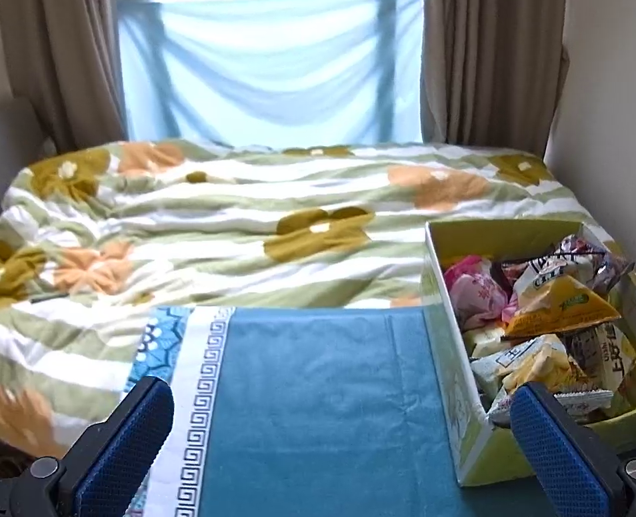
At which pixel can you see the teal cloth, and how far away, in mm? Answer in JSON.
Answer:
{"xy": [318, 445], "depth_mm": 421}

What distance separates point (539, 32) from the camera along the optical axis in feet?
3.92

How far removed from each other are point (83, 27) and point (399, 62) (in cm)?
122.5

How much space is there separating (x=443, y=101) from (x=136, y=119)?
1256mm

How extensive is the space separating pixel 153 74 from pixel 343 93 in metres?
0.78

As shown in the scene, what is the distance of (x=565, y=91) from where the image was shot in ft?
4.08

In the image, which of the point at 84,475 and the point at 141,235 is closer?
the point at 84,475

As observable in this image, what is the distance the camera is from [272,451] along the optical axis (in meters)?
0.42

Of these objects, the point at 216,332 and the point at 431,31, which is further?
the point at 431,31

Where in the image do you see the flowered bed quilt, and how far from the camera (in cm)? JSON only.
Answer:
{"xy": [185, 232], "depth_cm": 108.8}

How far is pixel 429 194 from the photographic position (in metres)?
1.12

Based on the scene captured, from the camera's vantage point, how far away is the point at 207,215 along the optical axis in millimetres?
1108

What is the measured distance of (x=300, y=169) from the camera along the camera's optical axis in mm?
1274

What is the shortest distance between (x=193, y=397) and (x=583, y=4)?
158.5 centimetres

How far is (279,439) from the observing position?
43.1 cm

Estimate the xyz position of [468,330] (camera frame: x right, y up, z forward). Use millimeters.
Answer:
(176, -85, 456)

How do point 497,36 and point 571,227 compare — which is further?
point 497,36

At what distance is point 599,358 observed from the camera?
0.33m

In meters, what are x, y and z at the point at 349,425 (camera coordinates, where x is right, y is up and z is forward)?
(0.035, -0.190, 0.439)
